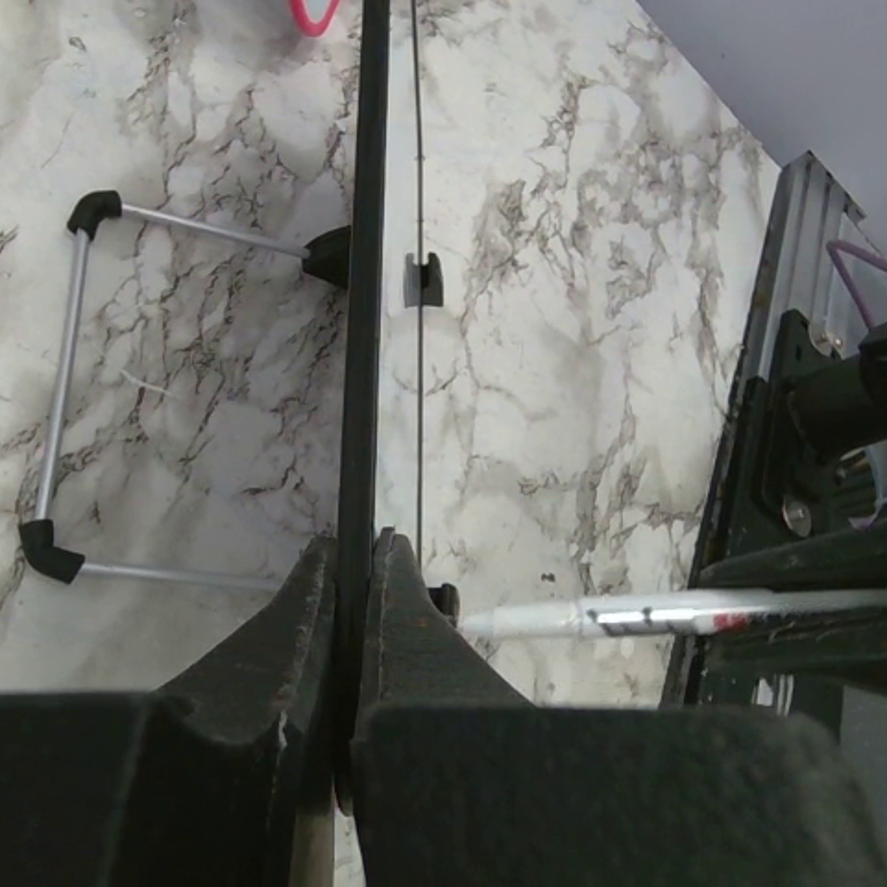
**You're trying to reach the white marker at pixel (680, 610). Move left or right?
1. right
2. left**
1

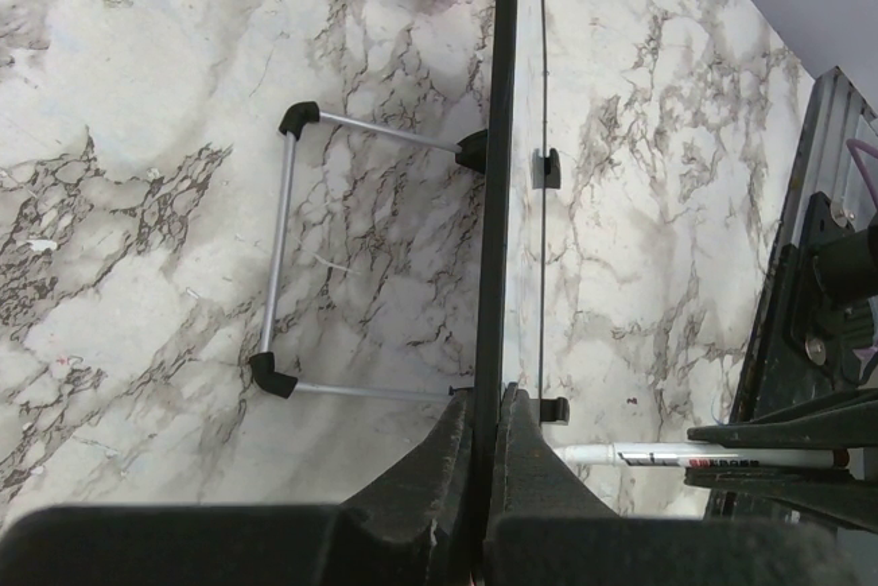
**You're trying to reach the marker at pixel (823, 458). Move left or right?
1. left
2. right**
2

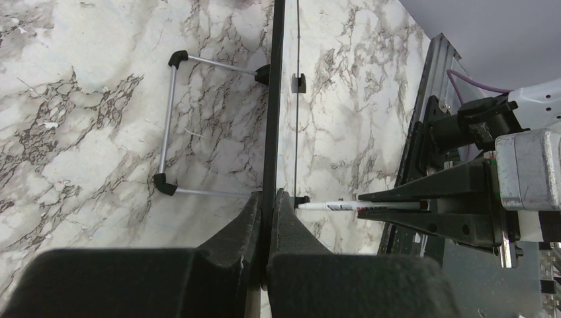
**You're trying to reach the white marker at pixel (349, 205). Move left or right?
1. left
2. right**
2

